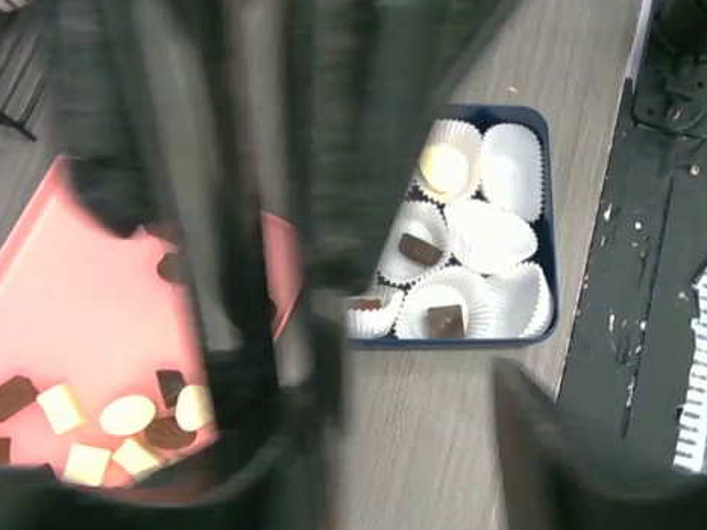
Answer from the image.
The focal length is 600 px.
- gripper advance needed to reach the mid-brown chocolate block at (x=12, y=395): 13.9cm.
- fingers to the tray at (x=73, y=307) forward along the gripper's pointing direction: 20.3cm.
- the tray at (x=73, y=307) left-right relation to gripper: Left.
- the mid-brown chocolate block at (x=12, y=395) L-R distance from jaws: 30.4cm to the left.
